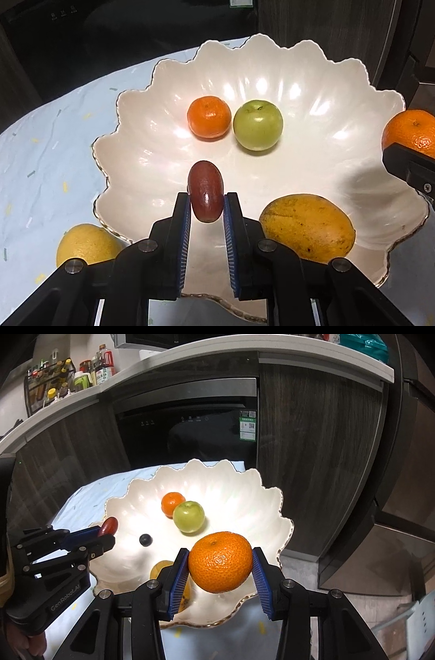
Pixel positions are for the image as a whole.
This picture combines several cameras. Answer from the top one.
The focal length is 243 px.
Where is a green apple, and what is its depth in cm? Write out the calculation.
Position in the image: (257, 126)
Edge pixels: (258, 100), (258, 151)
Span in the image = 151 − 100 = 51 px
Physical span ≈ 4.8 cm
Depth = focal length × physical span ÷ span in the image = 243 × 4.8 ÷ 51 = 22.9 cm
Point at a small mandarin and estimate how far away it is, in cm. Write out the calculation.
Position in the image: (209, 117)
Edge pixels: (206, 96), (212, 140)
Span in the image = √((212 − 206)² + (140 − 96)²) = 44 px
Physical span ≈ 4.5 cm
Depth = focal length × physical span ÷ span in the image = 243 × 4.5 ÷ 44 = 24.9 cm
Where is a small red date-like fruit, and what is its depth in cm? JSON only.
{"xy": [205, 197], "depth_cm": 11.5}
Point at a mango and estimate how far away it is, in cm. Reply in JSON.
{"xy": [306, 226], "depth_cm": 14.7}
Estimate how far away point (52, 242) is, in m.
0.197
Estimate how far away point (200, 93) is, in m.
0.275
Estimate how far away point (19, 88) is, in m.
0.519
